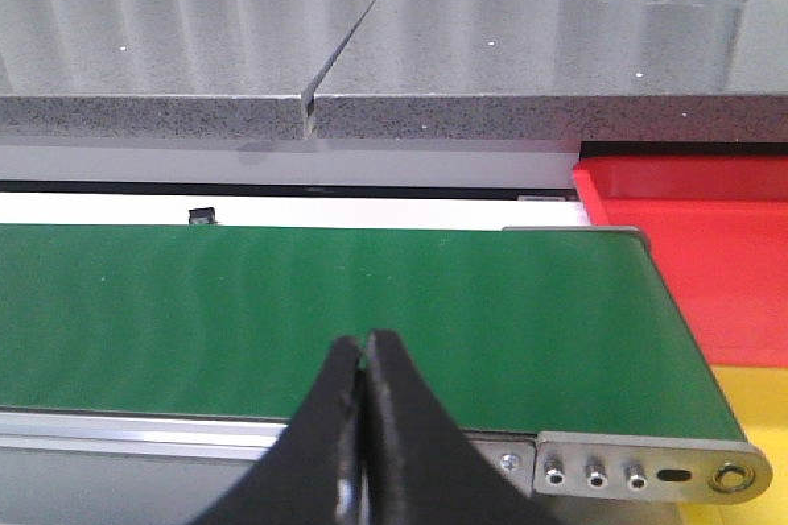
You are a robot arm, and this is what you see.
[request] Side offset from my fingertips to the green conveyor belt? In cm, please. Digits only. Positive means right.
[reply] +7.5
[request] In the direction the gripper is pointing, how far off is the green conveyor belt? In cm, please. Digits only.
[reply] 15.8
